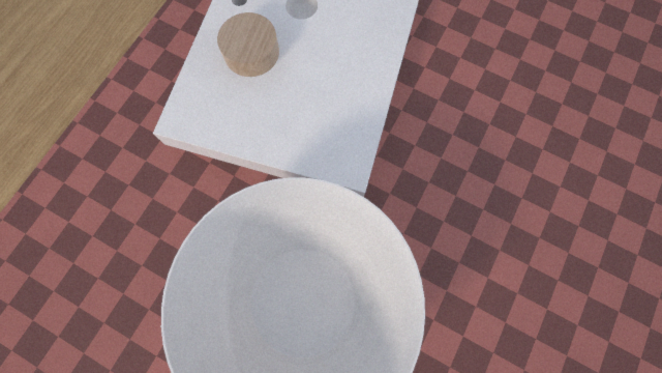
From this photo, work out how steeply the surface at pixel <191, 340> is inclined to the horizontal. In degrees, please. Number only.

76

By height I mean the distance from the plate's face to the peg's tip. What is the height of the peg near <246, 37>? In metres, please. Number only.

0.020

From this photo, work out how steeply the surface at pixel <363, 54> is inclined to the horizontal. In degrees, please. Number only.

0

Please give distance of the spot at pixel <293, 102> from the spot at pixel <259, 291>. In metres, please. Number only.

0.154

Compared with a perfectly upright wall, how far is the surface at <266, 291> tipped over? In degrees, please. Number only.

90

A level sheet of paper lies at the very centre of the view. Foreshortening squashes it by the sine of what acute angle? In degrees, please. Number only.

74

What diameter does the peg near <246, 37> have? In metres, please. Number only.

0.048

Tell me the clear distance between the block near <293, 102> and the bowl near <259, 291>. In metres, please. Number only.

0.026

